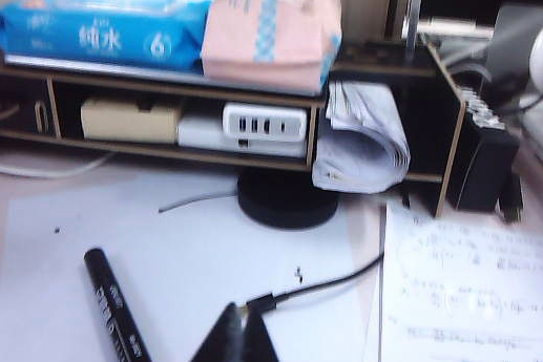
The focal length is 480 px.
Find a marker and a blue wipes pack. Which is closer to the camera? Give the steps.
Marker: pixel (129, 345), depth ~ 28.7 cm
Blue wipes pack: pixel (76, 20), depth ~ 42.5 cm
Comparison: 28.7 < 42.5
Answer: marker
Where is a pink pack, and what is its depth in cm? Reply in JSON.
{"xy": [274, 27], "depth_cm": 41.2}
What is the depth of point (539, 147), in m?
0.587
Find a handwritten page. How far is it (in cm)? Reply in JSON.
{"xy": [481, 302], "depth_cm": 36.1}
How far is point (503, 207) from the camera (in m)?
0.461
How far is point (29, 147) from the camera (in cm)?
52.7
